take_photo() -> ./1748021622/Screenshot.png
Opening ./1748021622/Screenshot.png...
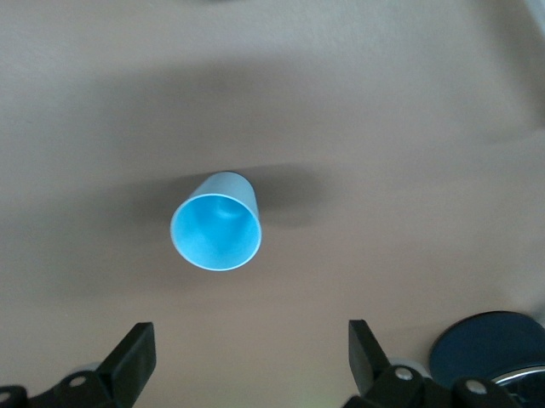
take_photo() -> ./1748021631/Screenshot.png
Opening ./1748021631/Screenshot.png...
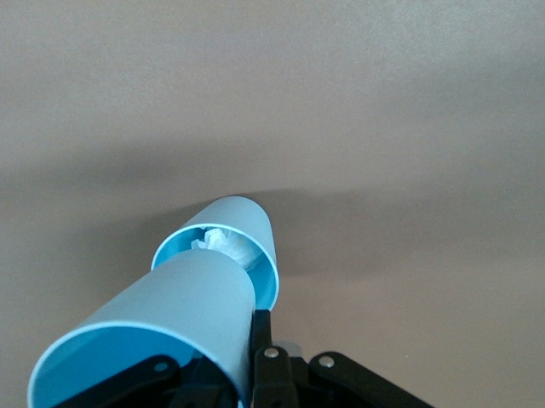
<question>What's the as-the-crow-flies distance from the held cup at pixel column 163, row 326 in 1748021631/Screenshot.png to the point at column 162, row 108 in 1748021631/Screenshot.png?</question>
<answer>I get 17.7 centimetres.</answer>
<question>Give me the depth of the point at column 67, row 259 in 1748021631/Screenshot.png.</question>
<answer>The camera is 28.3 centimetres from the point at column 67, row 259 in 1748021631/Screenshot.png.</answer>
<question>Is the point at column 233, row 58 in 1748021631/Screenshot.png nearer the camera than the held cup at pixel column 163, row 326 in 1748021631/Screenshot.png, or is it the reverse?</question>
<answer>Should be the held cup at pixel column 163, row 326 in 1748021631/Screenshot.png.</answer>
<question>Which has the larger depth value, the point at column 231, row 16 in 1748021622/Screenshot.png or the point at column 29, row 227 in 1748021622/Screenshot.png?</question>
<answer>The point at column 29, row 227 in 1748021622/Screenshot.png is the farther one.</answer>
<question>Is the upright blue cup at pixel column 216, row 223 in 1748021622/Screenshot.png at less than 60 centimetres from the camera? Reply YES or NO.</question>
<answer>YES.</answer>
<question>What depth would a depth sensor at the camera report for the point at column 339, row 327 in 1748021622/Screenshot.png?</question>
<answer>Around 43.9 centimetres.</answer>
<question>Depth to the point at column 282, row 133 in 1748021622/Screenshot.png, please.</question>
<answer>That's 32.5 centimetres.</answer>
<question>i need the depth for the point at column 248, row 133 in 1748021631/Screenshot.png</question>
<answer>23.8 centimetres.</answer>
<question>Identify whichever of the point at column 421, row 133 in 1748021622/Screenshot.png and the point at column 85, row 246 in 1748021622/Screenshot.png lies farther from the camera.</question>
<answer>It's the point at column 85, row 246 in 1748021622/Screenshot.png.</answer>
